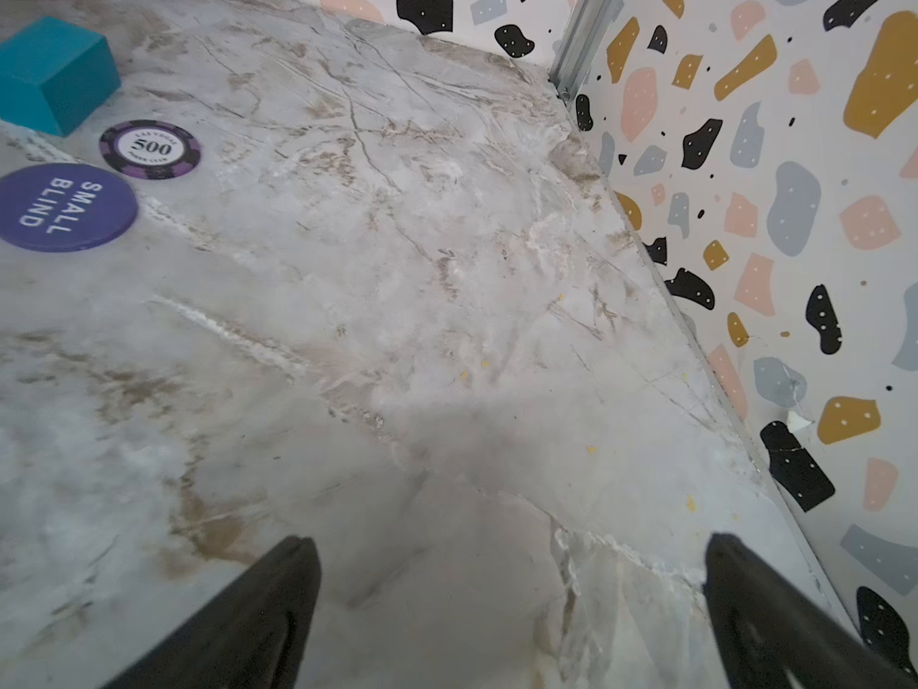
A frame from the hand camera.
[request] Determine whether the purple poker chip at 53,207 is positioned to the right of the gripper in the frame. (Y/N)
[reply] N.
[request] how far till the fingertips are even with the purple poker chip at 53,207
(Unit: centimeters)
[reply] 11.2cm ahead.
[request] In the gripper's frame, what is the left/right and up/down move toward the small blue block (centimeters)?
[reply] The move is 21.0cm to the left and 9.9cm up.
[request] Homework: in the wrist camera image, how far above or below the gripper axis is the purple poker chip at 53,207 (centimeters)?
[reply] Go 5.1cm up.
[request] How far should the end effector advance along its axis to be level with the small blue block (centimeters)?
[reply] 14.6cm.
